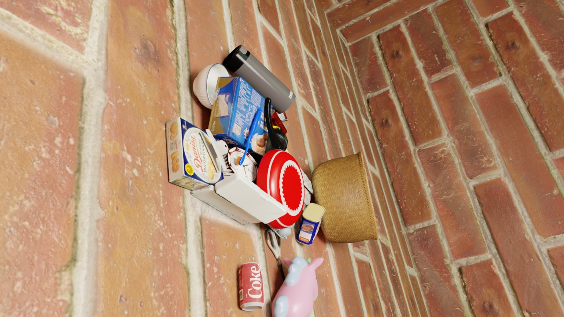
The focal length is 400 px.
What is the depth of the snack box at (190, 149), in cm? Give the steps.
Edge pixels: (192, 123), (192, 190)
Real size across the view ≈ 14.9 cm
Size in the image = 190 - 123 = 67 px
Distance = focal length · real size / size in the image = 400 · 14.9 / 67 = 89.0 cm
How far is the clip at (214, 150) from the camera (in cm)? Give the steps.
Edge pixels: (207, 128), (230, 170)
Real size across the view ≈ 10.9 cm
Size in the image = √((230 - 207)² + (170 - 128)²) = 48 px
Distance = focal length · real size / size in the image = 400 · 10.9 / 48 = 90.8 cm
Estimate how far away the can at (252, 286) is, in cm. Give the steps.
Edge pixels: (249, 262), (252, 311)
Real size across the view ≈ 11.0 cm
Size in the image = √((252 - 249)² + (311 - 262)²) = 49 px
Distance = focal length · real size / size in the image = 400 · 11.0 / 49 = 89.8 cm
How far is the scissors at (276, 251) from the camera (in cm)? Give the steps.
Edge pixels: (264, 231), (285, 277)
Real size across the view ≈ 13.6 cm
Size in the image = √((285 - 264)² + (277 - 231)²) = 51 px
Distance = focal length · real size / size in the image = 400 · 13.6 / 51 = 106.7 cm
